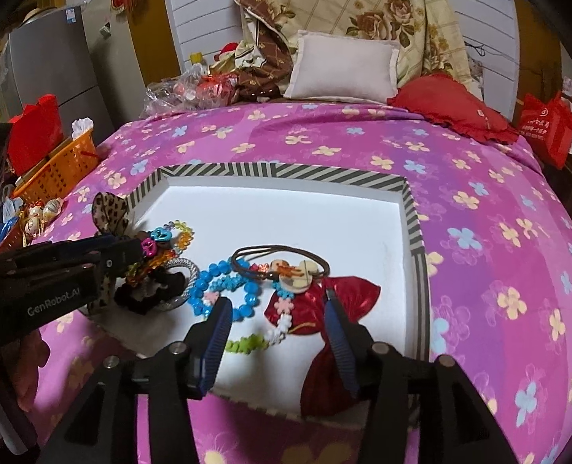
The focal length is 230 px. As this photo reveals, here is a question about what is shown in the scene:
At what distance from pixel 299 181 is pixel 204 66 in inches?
39.37

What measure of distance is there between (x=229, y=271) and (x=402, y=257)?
0.505 ft

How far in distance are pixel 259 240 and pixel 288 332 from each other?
99 mm

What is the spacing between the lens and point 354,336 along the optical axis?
0.276 ft

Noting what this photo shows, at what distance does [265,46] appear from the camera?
0.706m

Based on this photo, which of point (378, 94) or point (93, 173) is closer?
point (93, 173)

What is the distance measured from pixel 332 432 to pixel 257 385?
0.059 m

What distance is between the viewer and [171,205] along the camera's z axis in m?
0.282

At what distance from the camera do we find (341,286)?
16.2cm

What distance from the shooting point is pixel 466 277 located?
166mm

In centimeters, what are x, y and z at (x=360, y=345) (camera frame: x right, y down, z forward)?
(2.9, 4.3, 7.9)

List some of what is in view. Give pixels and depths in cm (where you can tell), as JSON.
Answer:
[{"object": "red bag", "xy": [545, 127]}, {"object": "wooden charm", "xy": [287, 267], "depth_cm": 17.4}, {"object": "flower-bead string", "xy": [283, 326]}, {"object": "red bow", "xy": [358, 296], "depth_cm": 16.0}, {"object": "dark scrunchie", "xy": [148, 291], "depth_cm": 17.9}]

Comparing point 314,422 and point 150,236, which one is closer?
point 314,422

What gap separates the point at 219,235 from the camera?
9.15 inches

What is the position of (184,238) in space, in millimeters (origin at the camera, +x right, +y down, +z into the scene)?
(-106, 6, 228)

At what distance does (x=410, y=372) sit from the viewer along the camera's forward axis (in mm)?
63

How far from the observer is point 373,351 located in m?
0.073

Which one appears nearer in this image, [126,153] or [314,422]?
[314,422]
